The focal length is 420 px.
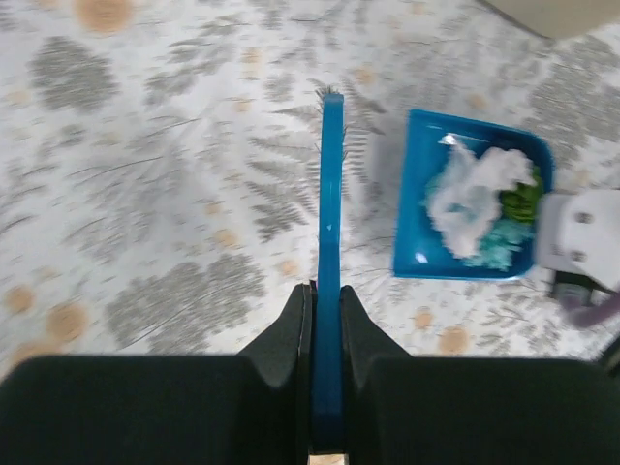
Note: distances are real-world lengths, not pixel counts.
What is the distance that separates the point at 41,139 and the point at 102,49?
85 mm

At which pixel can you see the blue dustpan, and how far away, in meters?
[412,243], 0.320 meters

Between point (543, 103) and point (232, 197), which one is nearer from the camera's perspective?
point (232, 197)

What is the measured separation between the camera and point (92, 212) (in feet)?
1.123

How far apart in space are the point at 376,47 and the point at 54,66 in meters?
0.260

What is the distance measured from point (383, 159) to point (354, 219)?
0.194 ft

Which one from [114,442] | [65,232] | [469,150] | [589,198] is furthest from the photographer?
[65,232]

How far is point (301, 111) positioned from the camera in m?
0.357

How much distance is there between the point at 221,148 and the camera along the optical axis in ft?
1.152

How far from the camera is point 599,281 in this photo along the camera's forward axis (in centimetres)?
20.0

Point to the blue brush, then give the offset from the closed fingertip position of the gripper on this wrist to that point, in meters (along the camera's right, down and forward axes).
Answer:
(329, 194), offset (0.000, -0.034, -0.003)

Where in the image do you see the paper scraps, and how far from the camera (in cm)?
[479, 199], 29.7 cm

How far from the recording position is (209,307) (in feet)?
1.167

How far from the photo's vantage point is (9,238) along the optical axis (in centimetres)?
33.6

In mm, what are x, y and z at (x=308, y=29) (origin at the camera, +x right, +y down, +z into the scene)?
(-1, -172, 355)

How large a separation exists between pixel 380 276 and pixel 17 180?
0.994ft

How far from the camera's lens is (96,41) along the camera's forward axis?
33.7cm

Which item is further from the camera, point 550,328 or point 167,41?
point 550,328

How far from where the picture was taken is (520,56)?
0.377m

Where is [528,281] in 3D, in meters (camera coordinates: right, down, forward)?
(0.211, 0.047, 0.388)
